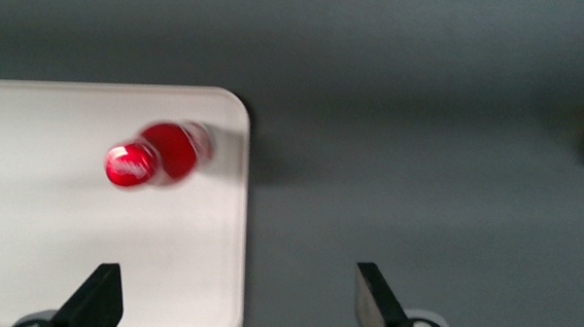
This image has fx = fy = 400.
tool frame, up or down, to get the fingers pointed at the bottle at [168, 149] up
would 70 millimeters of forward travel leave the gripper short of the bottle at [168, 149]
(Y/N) Y
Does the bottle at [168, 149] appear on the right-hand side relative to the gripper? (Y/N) N
